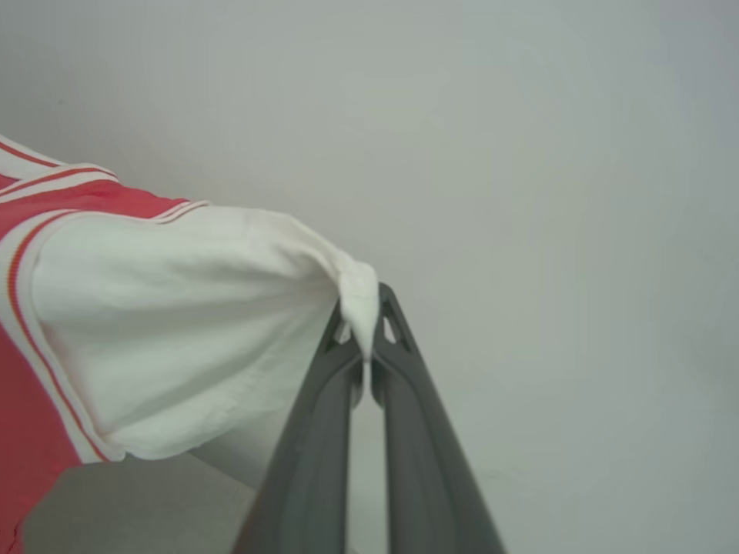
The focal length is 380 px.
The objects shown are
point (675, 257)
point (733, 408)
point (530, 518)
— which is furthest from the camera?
point (530, 518)

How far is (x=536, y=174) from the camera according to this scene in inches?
14.33

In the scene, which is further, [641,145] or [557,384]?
[557,384]

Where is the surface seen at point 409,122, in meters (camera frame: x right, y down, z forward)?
(0.039, -0.149, 0.361)

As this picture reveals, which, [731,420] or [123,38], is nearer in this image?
[123,38]

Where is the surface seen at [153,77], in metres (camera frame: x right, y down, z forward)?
(-0.210, -0.195, 0.354)

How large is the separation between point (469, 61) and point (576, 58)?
0.091 m

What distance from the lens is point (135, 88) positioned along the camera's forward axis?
1.180 ft

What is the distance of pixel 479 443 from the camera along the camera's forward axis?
55.6 cm

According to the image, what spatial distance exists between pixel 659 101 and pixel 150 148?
48.7cm

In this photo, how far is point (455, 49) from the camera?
1.077ft

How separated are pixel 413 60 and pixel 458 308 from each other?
0.273 meters

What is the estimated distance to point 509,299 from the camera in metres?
0.455

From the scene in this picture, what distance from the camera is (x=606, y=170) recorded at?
0.353 meters

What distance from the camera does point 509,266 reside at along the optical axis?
17.19 inches

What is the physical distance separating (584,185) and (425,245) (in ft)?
0.548

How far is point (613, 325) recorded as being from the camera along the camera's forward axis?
478 millimetres

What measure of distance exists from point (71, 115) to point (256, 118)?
0.659ft

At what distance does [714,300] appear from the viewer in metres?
0.402

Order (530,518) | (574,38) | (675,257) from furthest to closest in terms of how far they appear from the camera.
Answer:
1. (530,518)
2. (675,257)
3. (574,38)

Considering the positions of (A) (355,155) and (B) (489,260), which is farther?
(B) (489,260)

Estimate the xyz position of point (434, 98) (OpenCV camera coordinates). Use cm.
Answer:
(6.0, -16.5, 34.7)

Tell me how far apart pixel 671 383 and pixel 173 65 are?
0.713 m
